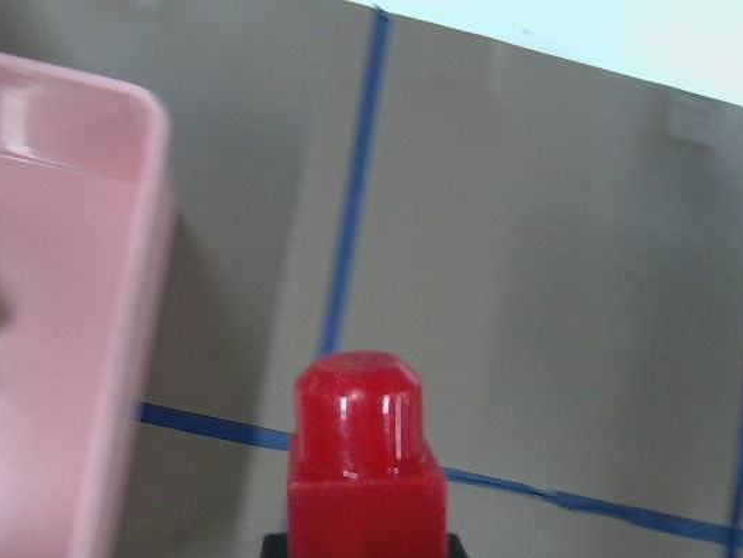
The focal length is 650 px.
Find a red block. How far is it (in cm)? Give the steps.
Position in the image: (367, 485)
Endpoints: (289, 506), (445, 506)
Size in pixels = 445 − 289 = 156 px
True size ≈ 3.1 cm
Depth = focal length × true size ÷ size in pixels = 650 × 3.1 ÷ 156 = 12.9 cm
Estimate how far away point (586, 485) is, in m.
0.340
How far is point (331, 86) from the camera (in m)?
0.340
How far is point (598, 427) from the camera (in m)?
0.342
